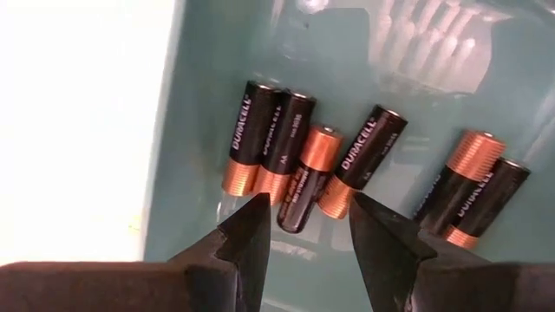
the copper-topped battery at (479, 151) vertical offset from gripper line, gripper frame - up: 0.022 meters
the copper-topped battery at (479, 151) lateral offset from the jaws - right: 0.063 meters
